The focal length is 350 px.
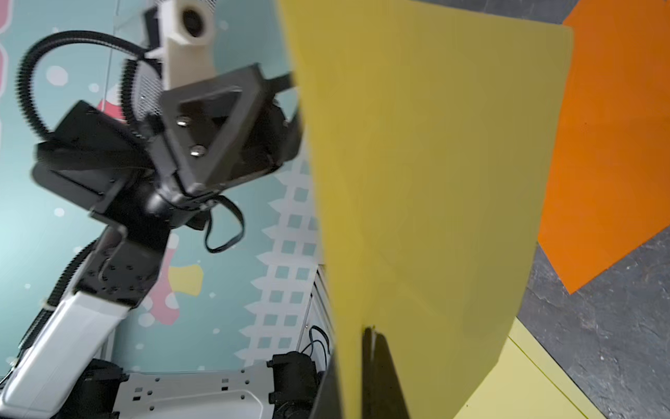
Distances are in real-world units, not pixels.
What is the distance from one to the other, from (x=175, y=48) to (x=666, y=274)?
37.7cm

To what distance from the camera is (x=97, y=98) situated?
2.073 ft

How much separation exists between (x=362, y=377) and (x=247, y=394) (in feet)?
1.58

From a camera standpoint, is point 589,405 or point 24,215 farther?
point 24,215

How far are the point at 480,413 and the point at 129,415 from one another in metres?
0.40

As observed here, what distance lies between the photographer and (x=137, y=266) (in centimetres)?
33.2

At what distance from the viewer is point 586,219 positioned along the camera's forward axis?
278 mm

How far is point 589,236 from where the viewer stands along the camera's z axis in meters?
0.28

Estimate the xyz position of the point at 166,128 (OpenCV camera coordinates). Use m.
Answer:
(-0.121, -0.056, 0.257)

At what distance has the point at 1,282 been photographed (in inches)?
27.42

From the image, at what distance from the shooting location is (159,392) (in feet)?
1.58

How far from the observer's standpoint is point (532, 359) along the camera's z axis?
31.7cm

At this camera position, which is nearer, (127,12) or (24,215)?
(127,12)

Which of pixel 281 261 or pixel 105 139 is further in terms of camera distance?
pixel 281 261

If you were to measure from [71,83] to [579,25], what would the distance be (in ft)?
2.47

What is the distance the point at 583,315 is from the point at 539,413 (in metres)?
0.09

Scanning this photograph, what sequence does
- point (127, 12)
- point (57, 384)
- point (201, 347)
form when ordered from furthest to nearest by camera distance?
point (201, 347) → point (127, 12) → point (57, 384)

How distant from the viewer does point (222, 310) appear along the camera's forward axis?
0.84m

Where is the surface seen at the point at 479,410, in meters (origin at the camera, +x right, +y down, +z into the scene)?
(0.147, 0.186, 0.367)

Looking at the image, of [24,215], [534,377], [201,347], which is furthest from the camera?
[201,347]

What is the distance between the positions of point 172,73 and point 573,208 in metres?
0.34

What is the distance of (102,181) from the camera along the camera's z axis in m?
0.31

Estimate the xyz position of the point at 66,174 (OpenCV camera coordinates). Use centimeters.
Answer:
(-21.9, -2.9, 29.8)
